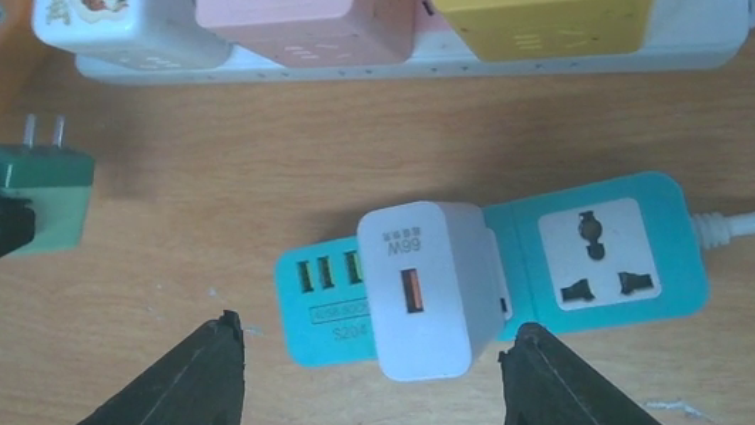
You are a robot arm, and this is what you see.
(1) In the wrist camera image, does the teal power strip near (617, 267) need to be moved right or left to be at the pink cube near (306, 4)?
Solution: left
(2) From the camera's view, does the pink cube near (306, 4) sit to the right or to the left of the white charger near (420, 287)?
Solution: left
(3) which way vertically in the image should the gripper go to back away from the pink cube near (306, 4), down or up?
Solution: down
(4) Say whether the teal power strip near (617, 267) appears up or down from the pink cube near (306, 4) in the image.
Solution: down
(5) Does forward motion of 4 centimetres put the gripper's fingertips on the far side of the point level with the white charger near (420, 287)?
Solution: no
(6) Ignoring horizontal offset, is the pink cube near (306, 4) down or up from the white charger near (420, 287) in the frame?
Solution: up
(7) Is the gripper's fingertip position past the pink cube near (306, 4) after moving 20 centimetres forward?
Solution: yes
